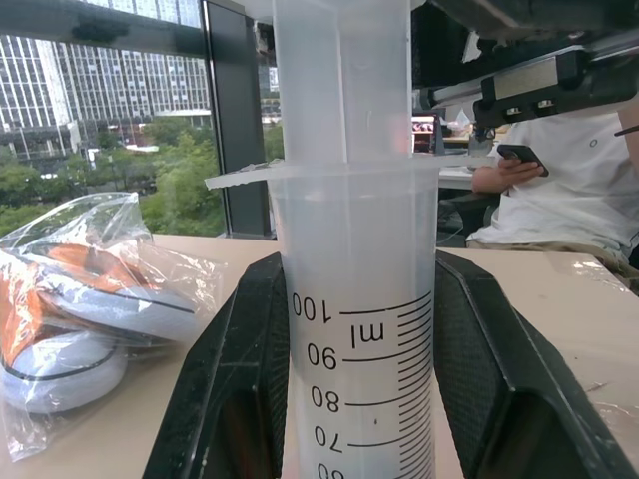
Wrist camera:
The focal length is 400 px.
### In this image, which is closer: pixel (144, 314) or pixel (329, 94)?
Pixel (329, 94) is closer.

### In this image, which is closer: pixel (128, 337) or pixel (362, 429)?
Pixel (362, 429) is closer.

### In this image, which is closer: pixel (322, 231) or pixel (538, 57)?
Pixel (322, 231) is closer.

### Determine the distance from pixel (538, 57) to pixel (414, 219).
It's about 2.8 inches.

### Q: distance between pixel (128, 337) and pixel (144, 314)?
Around 0.8 inches.

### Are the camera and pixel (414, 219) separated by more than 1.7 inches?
yes

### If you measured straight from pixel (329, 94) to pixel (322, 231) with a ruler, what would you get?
Roughly 1.0 inches.

